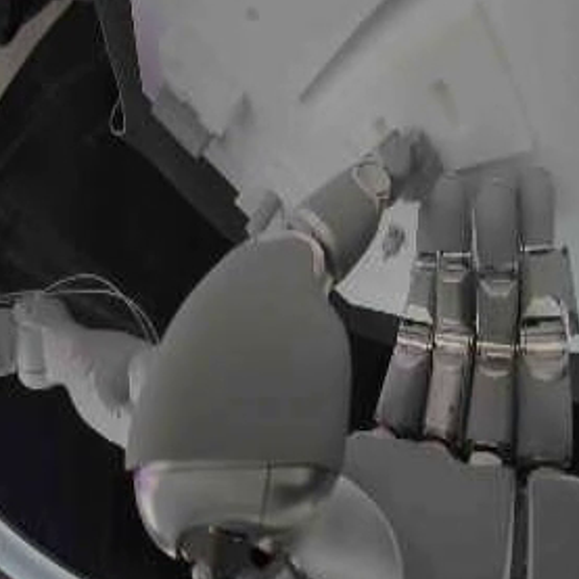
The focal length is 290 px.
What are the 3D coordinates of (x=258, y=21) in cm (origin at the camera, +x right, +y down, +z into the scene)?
(-2.2, -10.5, 11.9)

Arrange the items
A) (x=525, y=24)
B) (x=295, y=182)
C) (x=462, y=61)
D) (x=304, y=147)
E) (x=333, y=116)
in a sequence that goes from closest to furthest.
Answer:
1. (x=525, y=24)
2. (x=462, y=61)
3. (x=333, y=116)
4. (x=304, y=147)
5. (x=295, y=182)

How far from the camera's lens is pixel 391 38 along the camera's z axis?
89mm

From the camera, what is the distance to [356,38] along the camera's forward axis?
0.100 m

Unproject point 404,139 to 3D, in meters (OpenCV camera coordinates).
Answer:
(0.050, -0.055, 0.112)

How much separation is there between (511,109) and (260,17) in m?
0.119

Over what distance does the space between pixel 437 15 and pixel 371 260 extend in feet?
0.634

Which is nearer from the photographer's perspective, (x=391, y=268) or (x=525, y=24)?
(x=525, y=24)

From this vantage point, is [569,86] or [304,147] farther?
[304,147]

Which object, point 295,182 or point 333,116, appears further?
point 295,182

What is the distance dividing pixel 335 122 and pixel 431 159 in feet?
0.190

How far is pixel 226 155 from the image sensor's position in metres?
0.288

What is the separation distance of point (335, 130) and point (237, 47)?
7.3 cm

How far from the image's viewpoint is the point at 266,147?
0.220 metres

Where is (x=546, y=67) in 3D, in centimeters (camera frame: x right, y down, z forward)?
(7.9, -5.9, 5.3)

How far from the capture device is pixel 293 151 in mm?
197

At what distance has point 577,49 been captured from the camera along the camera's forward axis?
0.135 ft

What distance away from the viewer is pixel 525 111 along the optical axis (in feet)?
0.229

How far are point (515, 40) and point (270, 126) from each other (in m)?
0.163

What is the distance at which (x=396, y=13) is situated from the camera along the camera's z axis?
8.0 cm

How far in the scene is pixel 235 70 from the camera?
0.166 m

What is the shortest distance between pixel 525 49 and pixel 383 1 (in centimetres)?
5.0

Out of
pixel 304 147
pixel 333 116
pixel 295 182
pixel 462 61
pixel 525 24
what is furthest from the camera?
pixel 295 182
